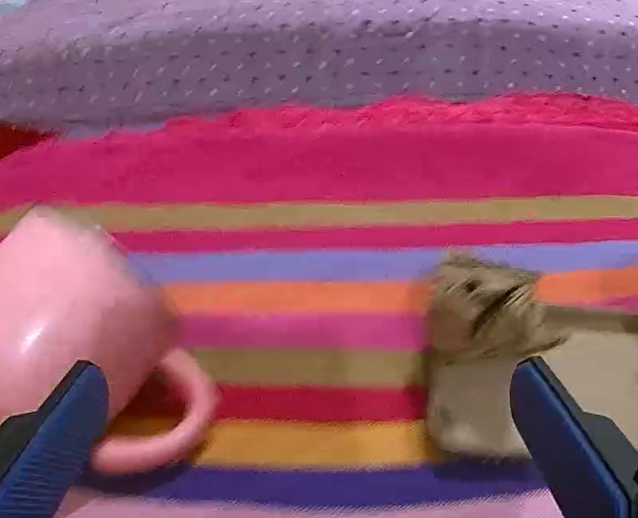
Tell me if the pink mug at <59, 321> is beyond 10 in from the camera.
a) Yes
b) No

b

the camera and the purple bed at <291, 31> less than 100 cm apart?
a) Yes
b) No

a

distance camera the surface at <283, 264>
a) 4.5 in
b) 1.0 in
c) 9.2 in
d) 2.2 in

c

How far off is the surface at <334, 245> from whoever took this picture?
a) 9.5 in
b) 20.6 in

a

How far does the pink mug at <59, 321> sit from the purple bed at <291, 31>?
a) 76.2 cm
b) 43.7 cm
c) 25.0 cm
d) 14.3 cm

a

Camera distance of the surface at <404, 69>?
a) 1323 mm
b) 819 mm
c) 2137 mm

b

